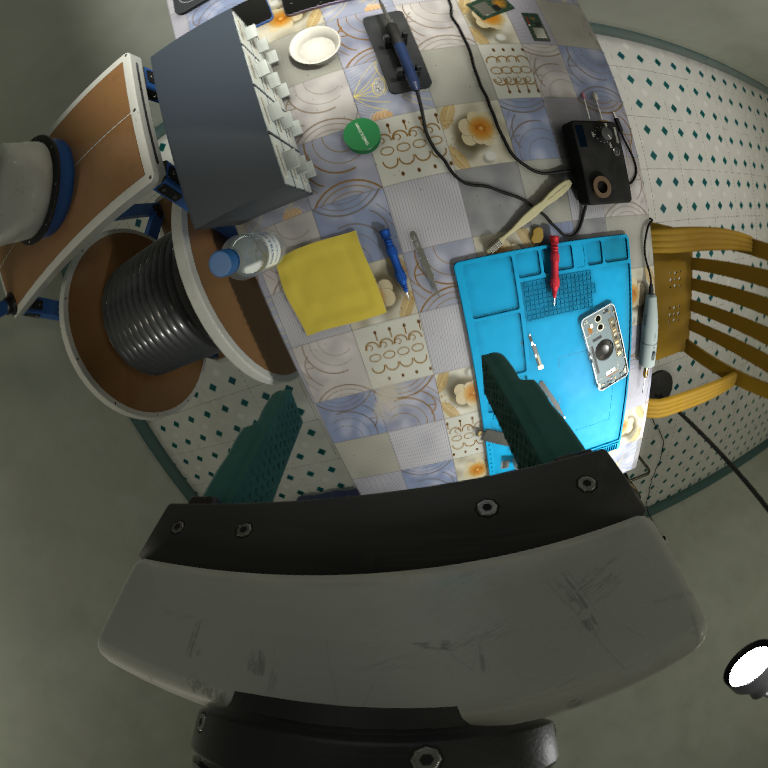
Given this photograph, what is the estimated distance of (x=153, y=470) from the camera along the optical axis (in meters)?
1.47

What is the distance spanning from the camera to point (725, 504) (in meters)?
1.41

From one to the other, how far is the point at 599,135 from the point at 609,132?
0.02 m

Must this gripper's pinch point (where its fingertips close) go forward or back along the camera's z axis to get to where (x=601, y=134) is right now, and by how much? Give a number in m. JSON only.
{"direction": "forward", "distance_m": 0.137}

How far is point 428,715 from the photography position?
0.081 ft

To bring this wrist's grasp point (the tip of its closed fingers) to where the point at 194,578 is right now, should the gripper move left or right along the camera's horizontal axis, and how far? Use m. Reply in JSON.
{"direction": "left", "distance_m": 0.039}

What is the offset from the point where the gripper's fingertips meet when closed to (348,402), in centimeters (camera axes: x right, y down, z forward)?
(-6.2, 2.9, 40.4)

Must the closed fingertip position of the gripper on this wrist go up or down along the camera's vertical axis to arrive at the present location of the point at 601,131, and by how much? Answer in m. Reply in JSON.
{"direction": "up", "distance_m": 0.353}

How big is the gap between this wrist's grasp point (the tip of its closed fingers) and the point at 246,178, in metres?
0.29

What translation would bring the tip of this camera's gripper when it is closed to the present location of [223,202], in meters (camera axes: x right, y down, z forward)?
(-0.177, -0.202, 0.139)

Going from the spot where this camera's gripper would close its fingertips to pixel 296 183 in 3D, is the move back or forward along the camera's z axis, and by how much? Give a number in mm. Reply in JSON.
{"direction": "forward", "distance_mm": 175}

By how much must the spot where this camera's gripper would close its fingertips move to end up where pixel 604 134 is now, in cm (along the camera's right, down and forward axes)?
(30.5, -35.0, 13.5)

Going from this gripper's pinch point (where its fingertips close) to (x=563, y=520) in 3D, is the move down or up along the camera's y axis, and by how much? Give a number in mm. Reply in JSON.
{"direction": "down", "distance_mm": 21}

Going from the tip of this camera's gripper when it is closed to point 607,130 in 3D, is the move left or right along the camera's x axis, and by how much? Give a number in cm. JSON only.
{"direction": "right", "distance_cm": 31.1}

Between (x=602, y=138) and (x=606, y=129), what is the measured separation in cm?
1.7

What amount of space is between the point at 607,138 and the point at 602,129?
15 mm

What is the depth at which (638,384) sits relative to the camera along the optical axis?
0.52 meters

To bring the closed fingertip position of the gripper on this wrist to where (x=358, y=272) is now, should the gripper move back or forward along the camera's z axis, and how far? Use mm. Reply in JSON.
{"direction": "forward", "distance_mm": 296}

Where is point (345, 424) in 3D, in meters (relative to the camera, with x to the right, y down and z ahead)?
(-0.069, 0.072, 0.579)

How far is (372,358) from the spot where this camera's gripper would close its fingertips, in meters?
0.37
